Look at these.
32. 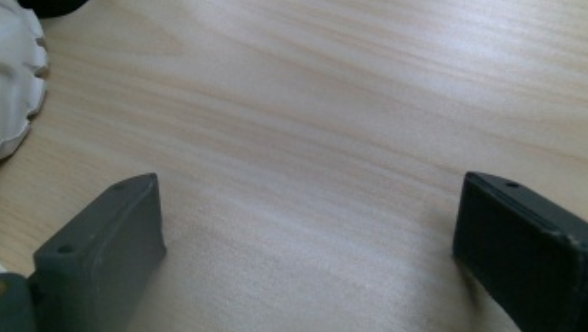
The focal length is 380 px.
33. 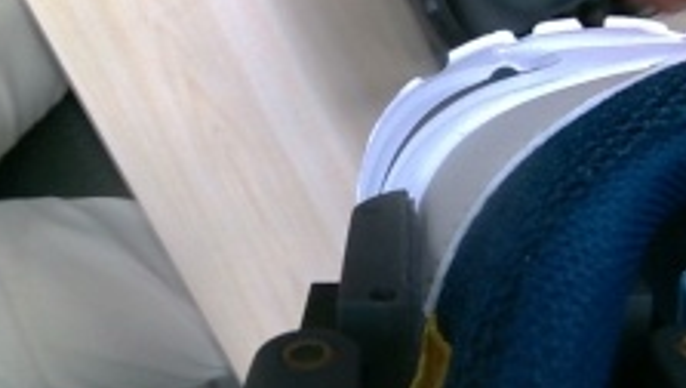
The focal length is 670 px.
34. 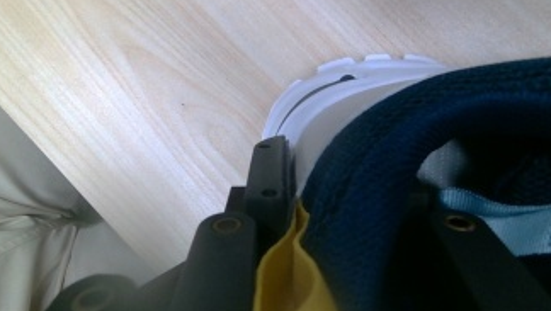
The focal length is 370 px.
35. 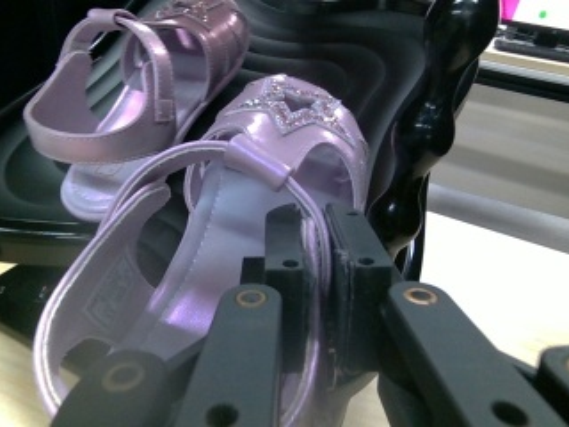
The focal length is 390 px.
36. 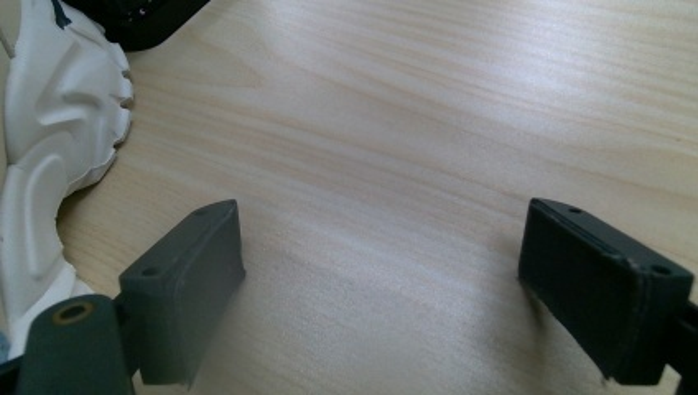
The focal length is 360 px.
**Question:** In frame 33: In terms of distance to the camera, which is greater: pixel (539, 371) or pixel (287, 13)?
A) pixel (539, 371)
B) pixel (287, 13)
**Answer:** B

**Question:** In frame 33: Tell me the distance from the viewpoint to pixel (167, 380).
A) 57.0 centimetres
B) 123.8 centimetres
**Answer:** A

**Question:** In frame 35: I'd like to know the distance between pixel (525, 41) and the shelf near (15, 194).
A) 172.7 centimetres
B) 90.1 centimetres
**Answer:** A

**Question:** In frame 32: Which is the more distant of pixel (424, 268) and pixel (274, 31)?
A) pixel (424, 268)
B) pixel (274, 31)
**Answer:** B

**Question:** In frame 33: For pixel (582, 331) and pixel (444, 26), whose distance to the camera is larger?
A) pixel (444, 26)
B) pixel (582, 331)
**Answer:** A

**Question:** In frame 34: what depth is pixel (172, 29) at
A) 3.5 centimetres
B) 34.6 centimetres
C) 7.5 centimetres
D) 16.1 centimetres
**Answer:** D

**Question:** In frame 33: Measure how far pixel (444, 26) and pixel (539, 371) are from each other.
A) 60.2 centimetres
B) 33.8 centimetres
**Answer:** B

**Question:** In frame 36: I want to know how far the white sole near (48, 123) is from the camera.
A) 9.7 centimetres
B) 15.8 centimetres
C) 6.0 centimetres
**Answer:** A

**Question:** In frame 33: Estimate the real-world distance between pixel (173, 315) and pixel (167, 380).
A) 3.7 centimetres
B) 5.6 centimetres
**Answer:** B

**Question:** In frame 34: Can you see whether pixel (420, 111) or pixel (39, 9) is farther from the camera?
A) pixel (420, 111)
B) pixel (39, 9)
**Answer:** B

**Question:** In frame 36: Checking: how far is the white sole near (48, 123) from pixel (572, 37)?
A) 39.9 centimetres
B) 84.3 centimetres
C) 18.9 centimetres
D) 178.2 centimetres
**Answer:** C

